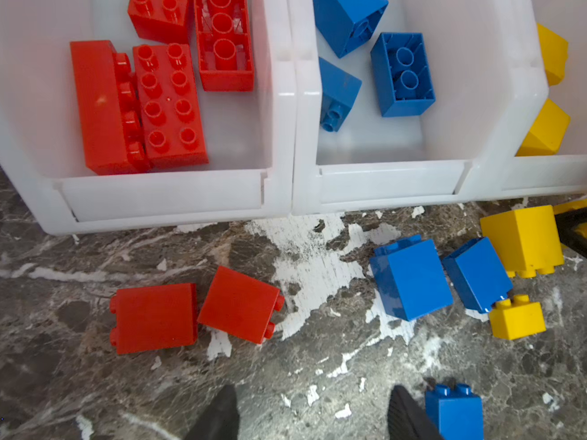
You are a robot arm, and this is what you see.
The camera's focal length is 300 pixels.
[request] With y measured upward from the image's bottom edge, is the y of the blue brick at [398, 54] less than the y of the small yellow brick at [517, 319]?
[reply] no
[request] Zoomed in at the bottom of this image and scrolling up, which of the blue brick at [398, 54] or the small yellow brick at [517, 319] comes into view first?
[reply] the small yellow brick
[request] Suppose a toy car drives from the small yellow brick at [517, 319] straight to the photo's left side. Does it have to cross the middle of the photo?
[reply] yes
